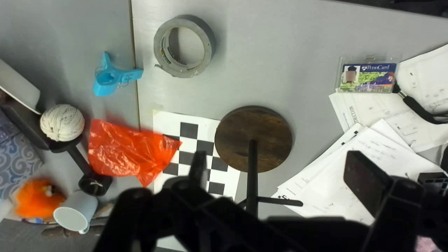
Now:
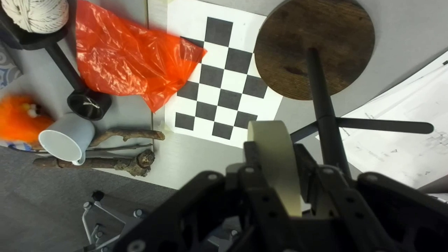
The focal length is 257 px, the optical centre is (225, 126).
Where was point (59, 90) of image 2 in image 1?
[70, 173]
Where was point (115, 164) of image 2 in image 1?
hidden
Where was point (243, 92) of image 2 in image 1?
[211, 168]
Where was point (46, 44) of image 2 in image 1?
[68, 148]
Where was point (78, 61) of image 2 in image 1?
[89, 155]
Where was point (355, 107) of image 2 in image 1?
[293, 174]
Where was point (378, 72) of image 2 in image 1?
[302, 151]
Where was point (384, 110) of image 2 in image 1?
[314, 175]
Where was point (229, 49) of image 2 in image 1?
[198, 140]
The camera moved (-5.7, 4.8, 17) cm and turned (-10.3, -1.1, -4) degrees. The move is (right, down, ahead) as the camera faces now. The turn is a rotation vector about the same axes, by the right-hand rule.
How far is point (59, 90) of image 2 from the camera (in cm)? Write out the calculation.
Same point in image 1: (70, 173)
Lens distortion: small
Corrected for the turn = (70, 173) rotated by (10.3, 1.1, 4) degrees = (77, 116)
Disparity in y = 116 - 90 = 26 px
Pixels from centre = 116 - 126 = -10 px
Depth = (focal length * move down - pixels from centre * move ahead) / disparity = (257 * 4.8 - (-10) * 17) / 26 = (1233.6 - (-170)) / 26 = 1403.6 / 26 = 54.0 cm
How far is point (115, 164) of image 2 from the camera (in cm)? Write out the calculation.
Same point in image 1: hidden, so can't triangulate
Depth ≈ 60.8 cm
